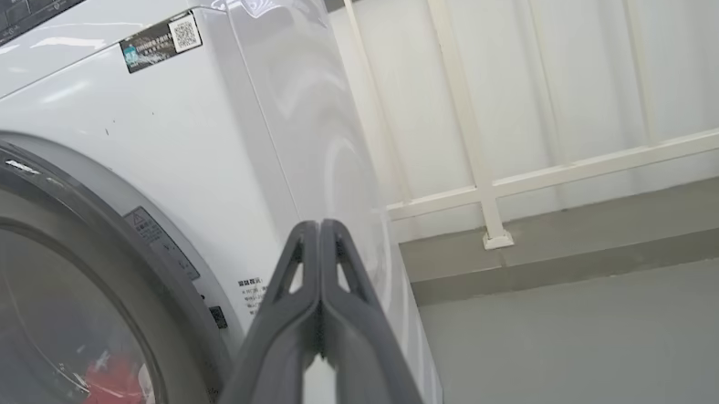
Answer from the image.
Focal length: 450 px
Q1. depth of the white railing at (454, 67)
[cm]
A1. 118.0

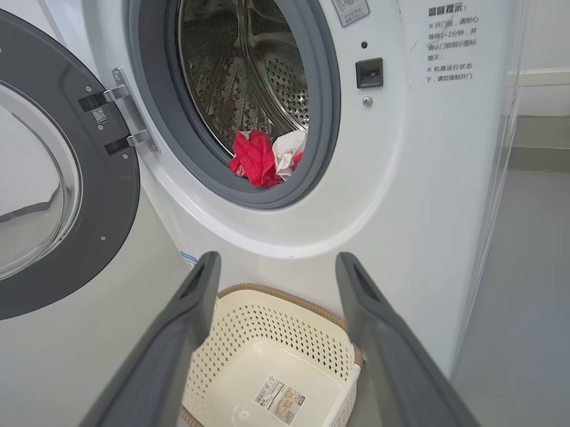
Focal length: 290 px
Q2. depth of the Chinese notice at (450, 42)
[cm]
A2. 20.3

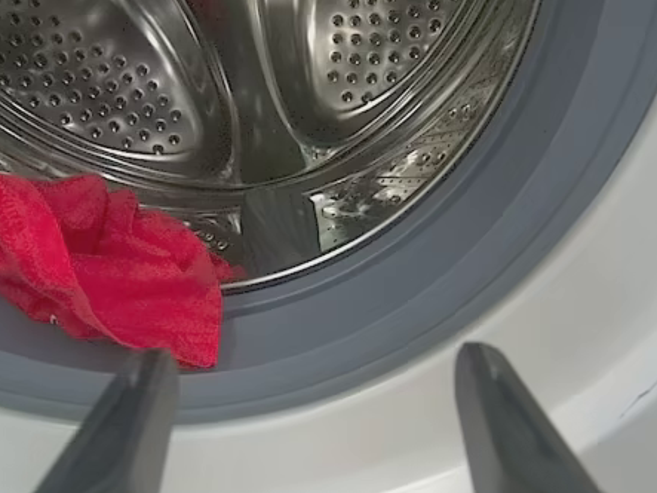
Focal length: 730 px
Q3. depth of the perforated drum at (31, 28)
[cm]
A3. 56.4

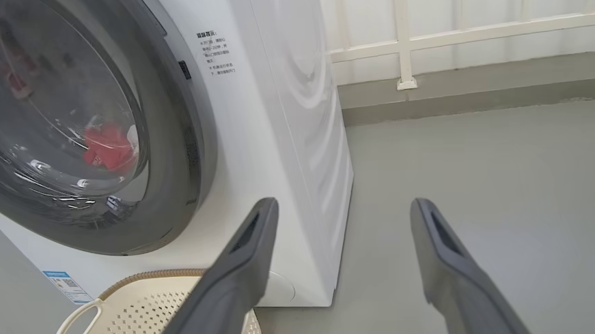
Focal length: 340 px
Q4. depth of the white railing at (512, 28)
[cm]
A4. 109.4

